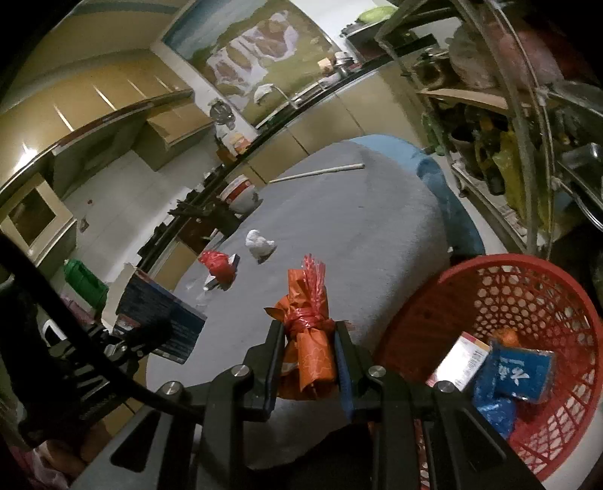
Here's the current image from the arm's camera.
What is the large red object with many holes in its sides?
It is a red plastic basket.

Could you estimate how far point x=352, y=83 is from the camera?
3.7 feet

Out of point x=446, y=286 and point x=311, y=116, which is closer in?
point x=446, y=286

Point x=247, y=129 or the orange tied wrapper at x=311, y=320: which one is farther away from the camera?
point x=247, y=129

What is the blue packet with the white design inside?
The blue packet is inside a red plastic basket.

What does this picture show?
A gripper holds an orange wrapped item tied with red material in a kitchen, with a grey-covered table and a red basket of packets nearby.

